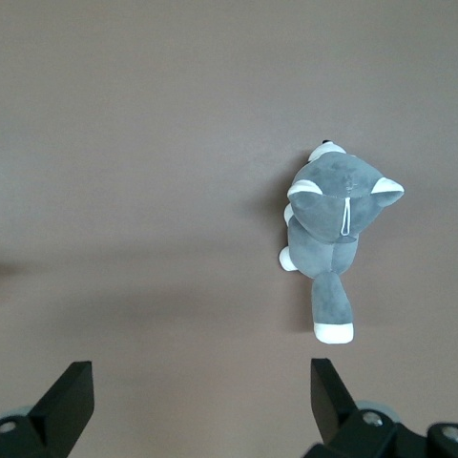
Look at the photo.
> how far from the toy seen at column 337, row 195 are the gripper tips right now
Reply in plain English.
Around 32.6 cm to the toy seen at column 337, row 195.
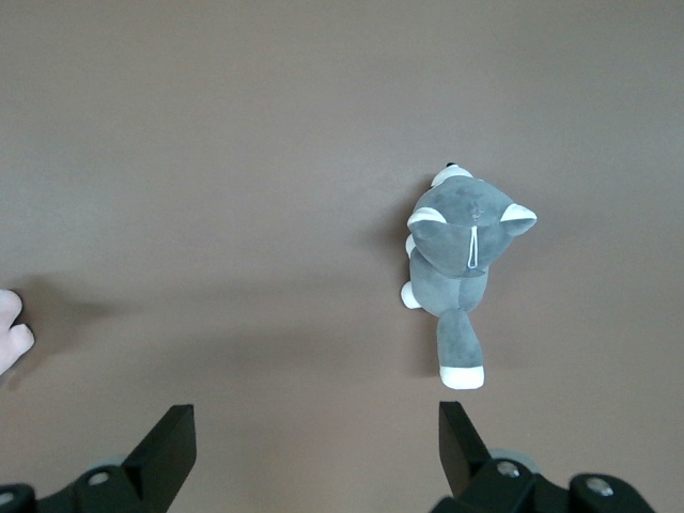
> how far from the toy seen at column 464, row 221 are the gripper tips right now
Reply in plain English.
Around 32.7 cm to the toy seen at column 464, row 221.
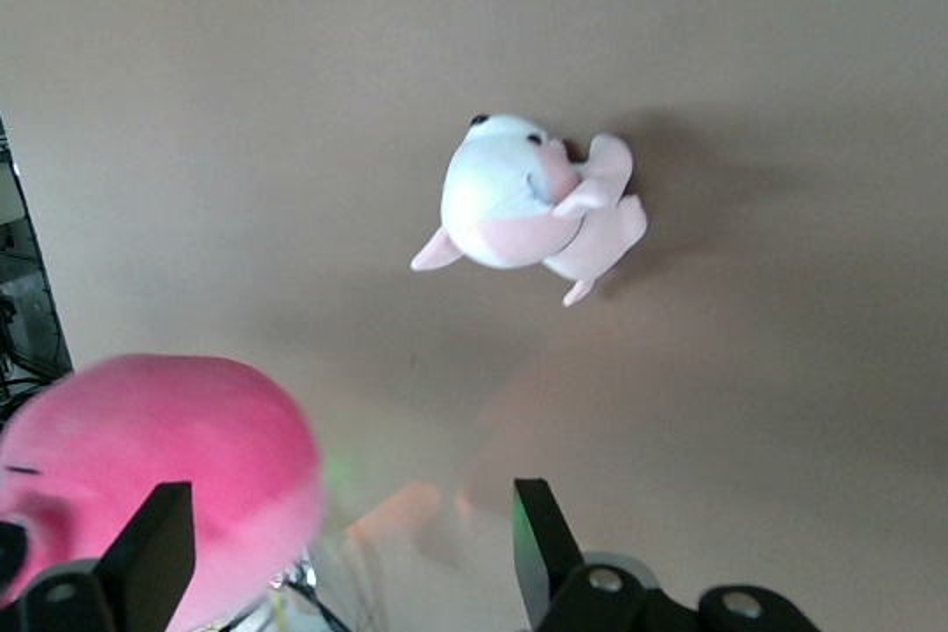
> how far from the pink toy seen at column 520, row 206 are the gripper tips right now
Reply in plain English.
Around 32.9 cm to the pink toy seen at column 520, row 206.
